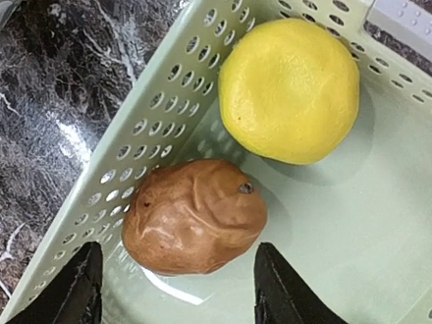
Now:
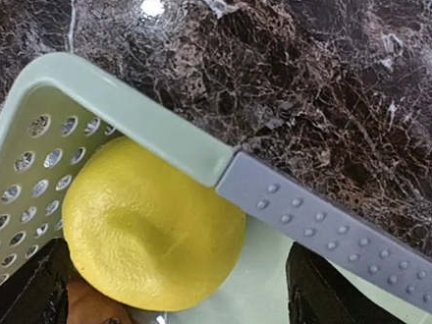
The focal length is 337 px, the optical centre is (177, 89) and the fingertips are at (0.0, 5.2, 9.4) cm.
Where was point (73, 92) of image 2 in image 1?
out of view
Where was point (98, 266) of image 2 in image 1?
[257, 112]
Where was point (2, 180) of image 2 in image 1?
[193, 26]
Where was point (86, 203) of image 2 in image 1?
[255, 55]
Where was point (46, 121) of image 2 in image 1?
out of view
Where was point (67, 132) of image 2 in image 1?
[233, 8]
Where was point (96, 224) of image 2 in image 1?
[261, 71]
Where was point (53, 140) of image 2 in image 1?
[227, 10]
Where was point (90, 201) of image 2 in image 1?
[258, 53]
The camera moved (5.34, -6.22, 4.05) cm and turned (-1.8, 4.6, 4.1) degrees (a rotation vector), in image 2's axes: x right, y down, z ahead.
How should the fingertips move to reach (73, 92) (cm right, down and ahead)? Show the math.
Same point in image 1: out of view, so can't triangulate
Estimated depth ≈ 8.6 cm
Right of the camera = (x − centre x) × depth ÷ focal length = (73 − 177) × 8.6 ÷ 337 = -2.7 cm
Down from the camera = (y − centre y) × depth ÷ focal length = (92 − 89) × 8.6 ÷ 337 = 0.1 cm
Offset = (right, down, depth) − fingertips = (-2.7, 0.1, 8.6) − (0.0, 5.2, 9.4) = (-2.7, -5.1, -0.8) cm
If I closed now, would that point be between the fingertips? no
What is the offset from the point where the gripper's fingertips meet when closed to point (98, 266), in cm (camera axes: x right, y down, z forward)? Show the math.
Same point in image 1: (257, 112)
Lens distortion: too large to triangulate
Estimated depth ≈ 10.9 cm
Right of the camera ≈ -2.9 cm
Down from the camera ≈ 6.5 cm
Offset = (right, down, depth) − fingertips = (-2.9, 6.5, 10.9) − (0.0, 5.2, 9.4) = (-2.9, 1.3, 1.5) cm
If I closed now, would that point be between the fingertips? maybe
